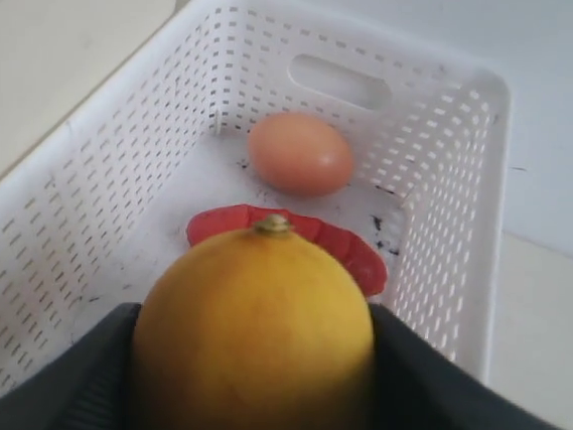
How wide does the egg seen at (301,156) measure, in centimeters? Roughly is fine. Around 5 centimeters, I'd say.
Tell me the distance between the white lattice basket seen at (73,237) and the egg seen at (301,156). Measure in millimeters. Straight line: 117 millimeters.
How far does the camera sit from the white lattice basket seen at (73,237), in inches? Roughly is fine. The depth is 8 inches.
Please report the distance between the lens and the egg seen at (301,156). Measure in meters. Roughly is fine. The camera is 0.25 meters from the egg seen at (301,156).
